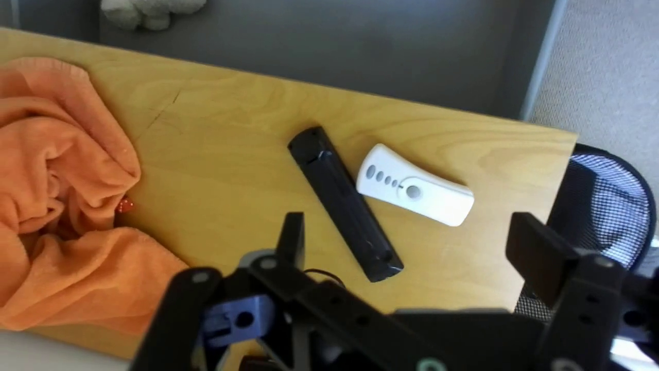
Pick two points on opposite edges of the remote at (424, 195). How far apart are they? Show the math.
Actual size ≈ 13.0 cm
Opposite edges: (362, 164), (466, 216)
Size in pixels = √((466 − 362)² + (216 − 164)²) = 116 px
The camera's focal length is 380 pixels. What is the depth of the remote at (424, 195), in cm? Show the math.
Distance from the camera = focal length × actual size / size in pixels = 380 × 13.0 / 116 = 42.6 cm
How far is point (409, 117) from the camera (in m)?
0.430
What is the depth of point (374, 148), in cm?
42.4
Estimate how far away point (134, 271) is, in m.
0.502
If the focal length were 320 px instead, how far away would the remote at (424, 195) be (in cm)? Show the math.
Distance from the camera = focal length × actual size / size in pixels = 320 × 13.0 / 116 = 35.9 cm
